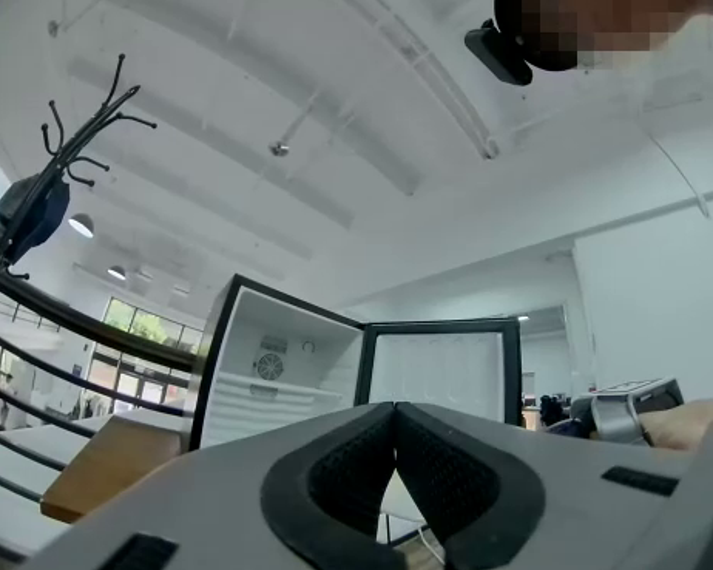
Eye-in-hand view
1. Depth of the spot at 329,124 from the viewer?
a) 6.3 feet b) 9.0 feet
b
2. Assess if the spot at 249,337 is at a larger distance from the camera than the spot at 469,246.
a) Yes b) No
b
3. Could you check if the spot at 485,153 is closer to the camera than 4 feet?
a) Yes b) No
b
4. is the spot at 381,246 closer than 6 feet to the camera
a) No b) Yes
a
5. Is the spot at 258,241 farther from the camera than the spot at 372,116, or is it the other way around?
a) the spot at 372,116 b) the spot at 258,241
b
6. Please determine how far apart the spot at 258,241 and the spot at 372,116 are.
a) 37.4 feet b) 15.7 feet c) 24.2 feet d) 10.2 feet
d
